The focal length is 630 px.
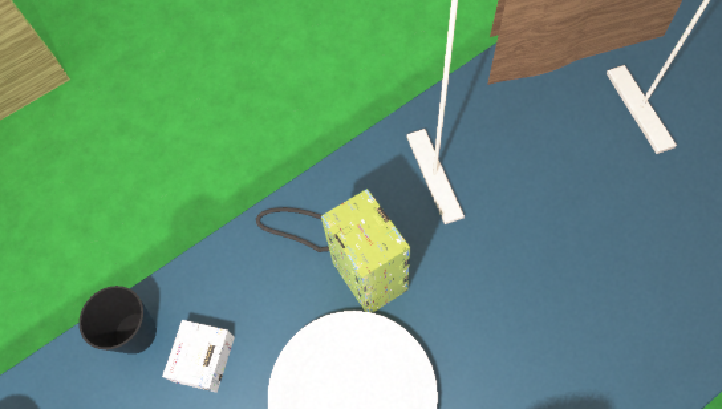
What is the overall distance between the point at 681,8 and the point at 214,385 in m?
0.969

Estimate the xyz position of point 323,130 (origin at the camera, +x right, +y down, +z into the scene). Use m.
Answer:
(-0.123, -0.241, 2.078)

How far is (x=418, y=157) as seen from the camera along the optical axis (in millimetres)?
979

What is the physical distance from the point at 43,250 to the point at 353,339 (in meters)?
1.451

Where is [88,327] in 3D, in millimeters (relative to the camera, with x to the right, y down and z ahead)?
(-358, 161, 829)

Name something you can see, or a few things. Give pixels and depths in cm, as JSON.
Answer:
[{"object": "cup", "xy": [117, 322], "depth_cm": 89.2}, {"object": "box", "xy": [368, 251], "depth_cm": 74.8}]

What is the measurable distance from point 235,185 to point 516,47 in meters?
1.408

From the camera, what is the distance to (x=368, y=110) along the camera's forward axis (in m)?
2.102

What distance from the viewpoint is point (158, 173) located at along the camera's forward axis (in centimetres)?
204.2

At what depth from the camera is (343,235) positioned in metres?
0.758

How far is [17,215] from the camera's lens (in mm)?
2002

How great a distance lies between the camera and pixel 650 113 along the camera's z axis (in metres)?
0.991

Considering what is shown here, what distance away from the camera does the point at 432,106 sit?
1030mm

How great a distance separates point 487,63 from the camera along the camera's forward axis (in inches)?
41.79
